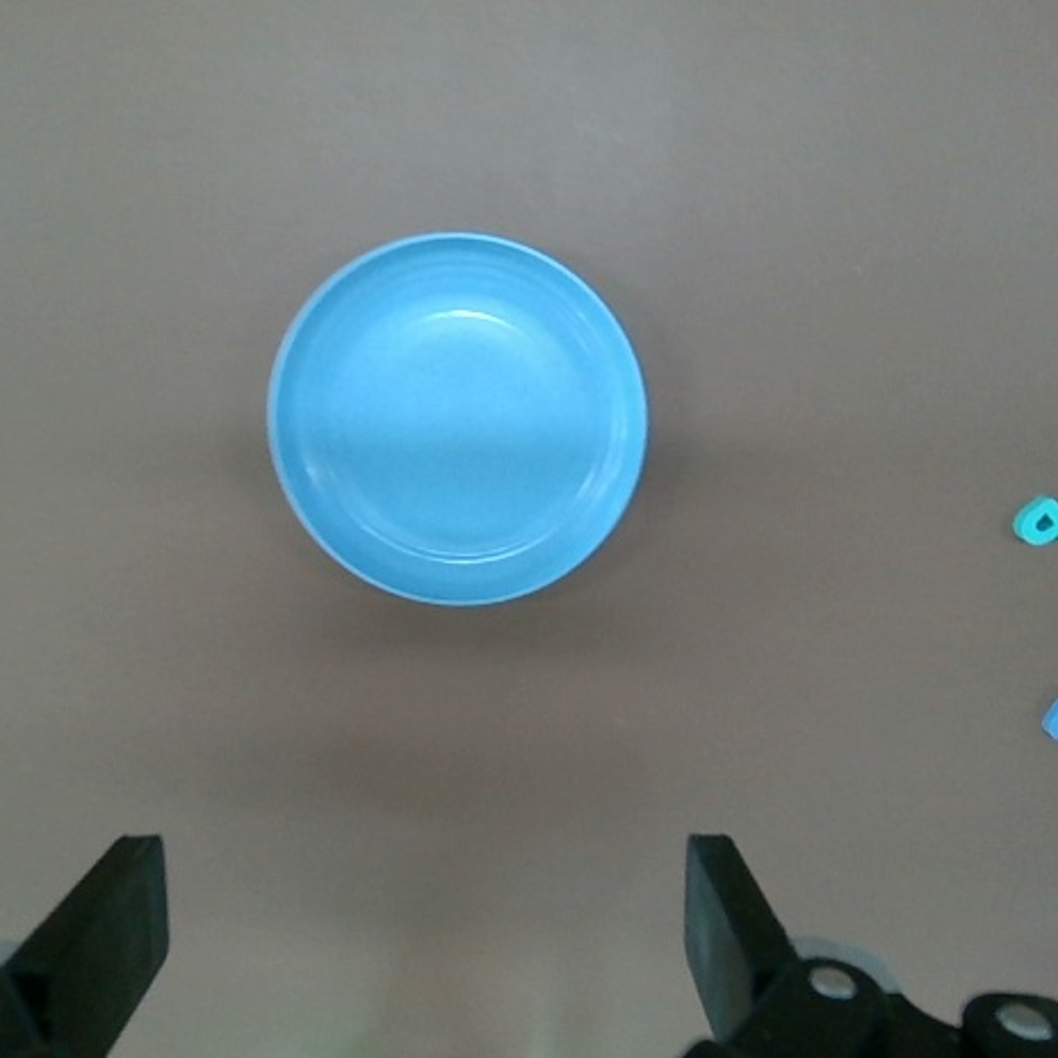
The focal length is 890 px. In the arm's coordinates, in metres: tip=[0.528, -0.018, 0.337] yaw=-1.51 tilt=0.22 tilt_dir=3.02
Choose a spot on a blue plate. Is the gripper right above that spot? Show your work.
Blue plate: at (459, 420)
Spot straight below the gripper: (488, 448)
Offset right in the image ≈ -0.015 m
Offset up in the image ≈ 0.016 m
Image right, in the arm's axes = (cos(yaw), sin(yaw)) = (cos(-1.51), sin(-1.51)) = (0.061, -0.998)
Image up, in the arm's axes = (-sin(yaw), cos(yaw)) = (0.998, 0.061)
Move = offset right * image right + offset up * image up = -0.015 * (0.061, -0.998) + 0.016 * (0.998, 0.061) = (0.015, 0.016) m
Target = tip + move = (0.528, -0.018) + (0.015, 0.016) = (0.543, -0.002) m
Length of the move = sqrt(0.015^2 + 0.016^2) = 0.022 m
Lined up (within 0.02 m)? 0.022 >= 0.02, so no
